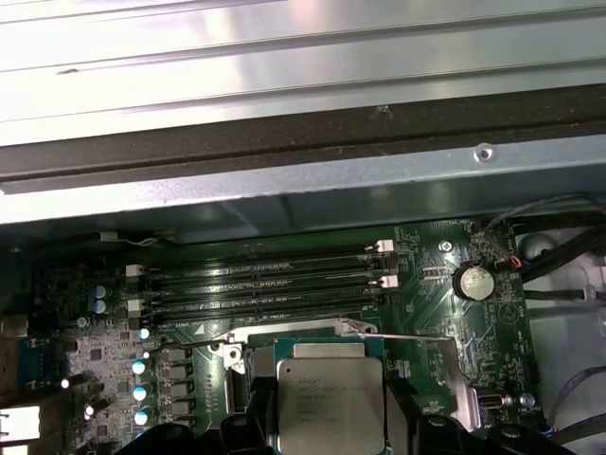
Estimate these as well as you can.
How broad is the coin battery (meters)? Answer: 0.024
What distance is the cpu from the camera at (meters)? Answer: 0.148
Can you estimate how far the thin locking lever at column 409, row 336 is from the cpu at column 329, row 403 (meters)? Answer: 0.094
Checking: how far is the coin battery from my camera right now (meters)? Answer: 0.222
